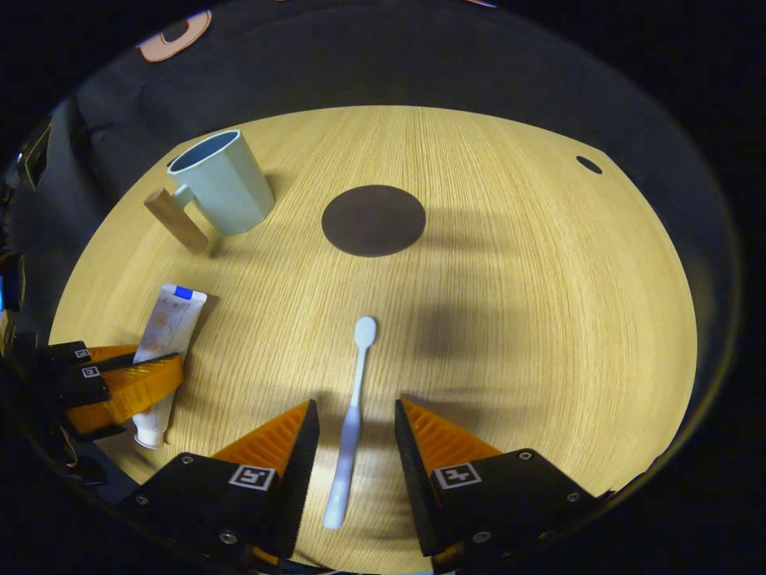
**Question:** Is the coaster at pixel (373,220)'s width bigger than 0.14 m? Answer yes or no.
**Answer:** No

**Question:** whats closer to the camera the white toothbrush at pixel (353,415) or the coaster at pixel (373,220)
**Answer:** Pretty sure it's the white toothbrush.

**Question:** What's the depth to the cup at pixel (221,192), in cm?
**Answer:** About 17.1 cm from the camera.

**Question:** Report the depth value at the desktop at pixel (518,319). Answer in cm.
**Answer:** 14.4 cm, roughly.

